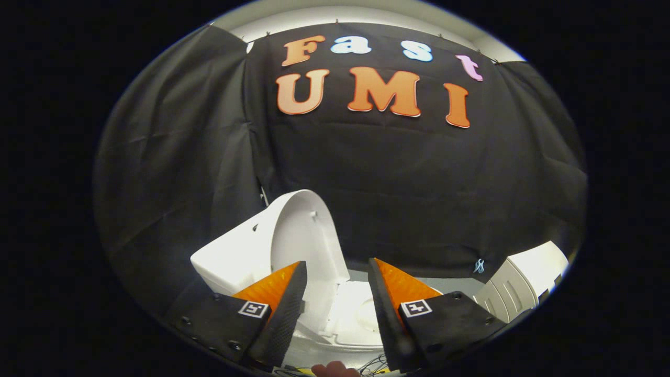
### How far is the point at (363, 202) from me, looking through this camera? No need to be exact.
991 mm.

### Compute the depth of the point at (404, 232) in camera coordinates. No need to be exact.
993 mm.

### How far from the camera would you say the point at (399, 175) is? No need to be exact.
895 mm.

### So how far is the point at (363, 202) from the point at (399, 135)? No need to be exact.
478 mm.

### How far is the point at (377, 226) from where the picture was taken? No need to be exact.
1022 mm.

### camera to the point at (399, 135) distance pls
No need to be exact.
828 mm.

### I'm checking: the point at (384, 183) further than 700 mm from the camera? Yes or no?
Yes.

